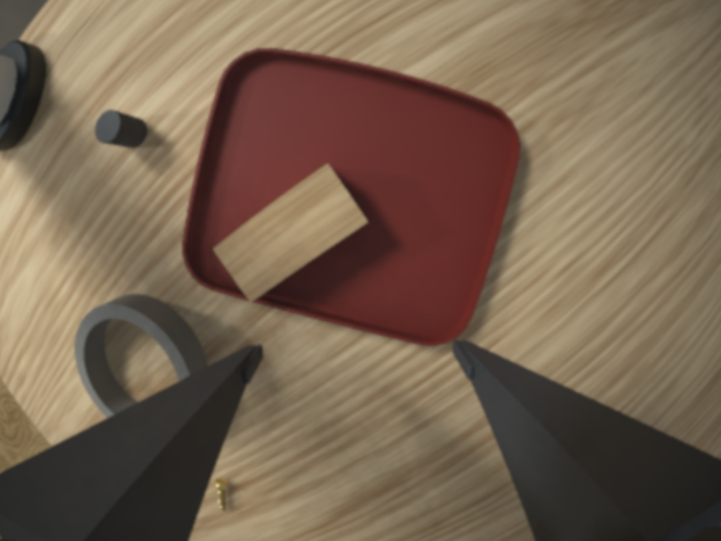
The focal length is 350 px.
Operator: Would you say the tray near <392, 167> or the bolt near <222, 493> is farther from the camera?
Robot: The bolt
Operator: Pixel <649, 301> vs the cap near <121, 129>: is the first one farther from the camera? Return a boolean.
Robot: True
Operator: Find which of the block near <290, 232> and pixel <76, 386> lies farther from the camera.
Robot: Pixel <76, 386>
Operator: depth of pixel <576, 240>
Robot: 18.1 cm
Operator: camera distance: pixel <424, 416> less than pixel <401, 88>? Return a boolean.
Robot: False
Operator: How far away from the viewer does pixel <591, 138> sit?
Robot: 16.9 cm
